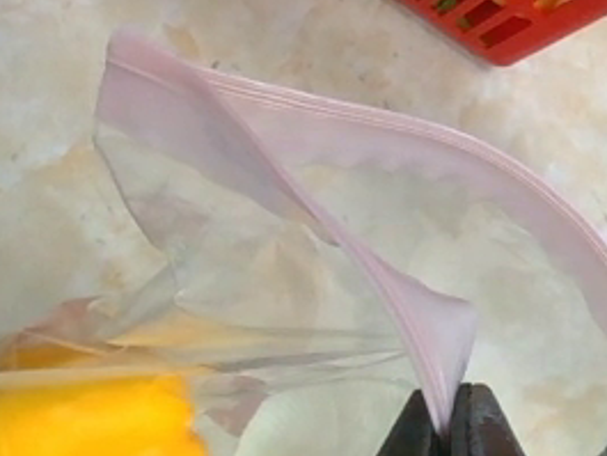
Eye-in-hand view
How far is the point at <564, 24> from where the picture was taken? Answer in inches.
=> It's roughly 18.0 inches from the lens.
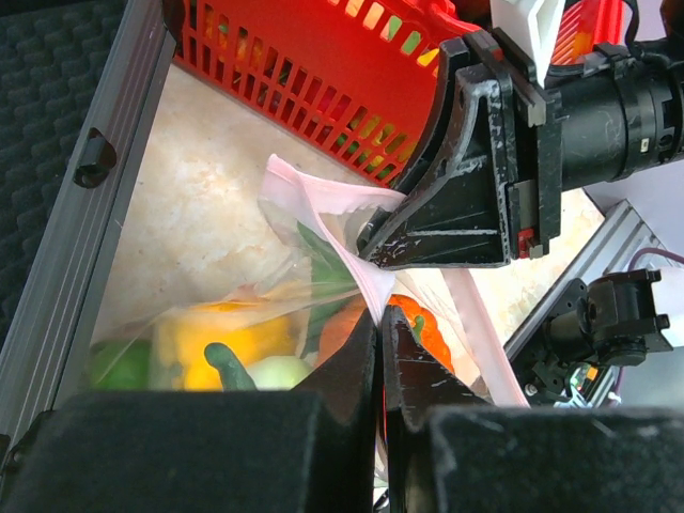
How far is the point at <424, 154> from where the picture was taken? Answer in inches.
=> It's roughly 9.1 inches from the lens.
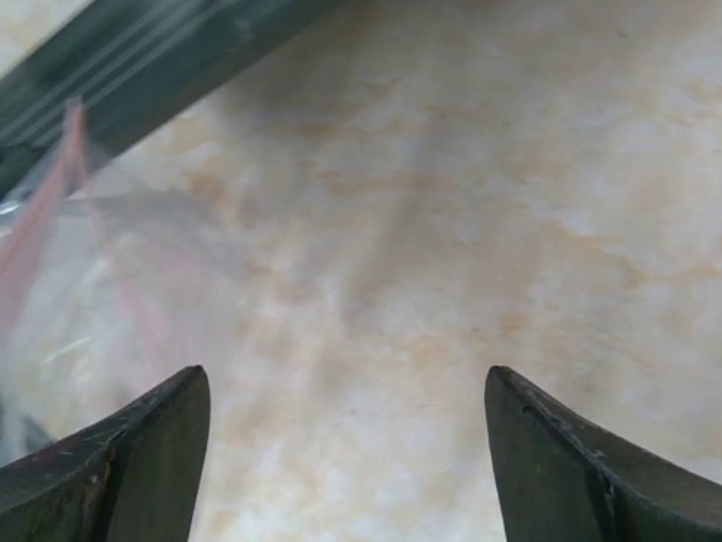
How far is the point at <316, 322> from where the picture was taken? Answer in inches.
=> It's roughly 14.6 inches from the lens.
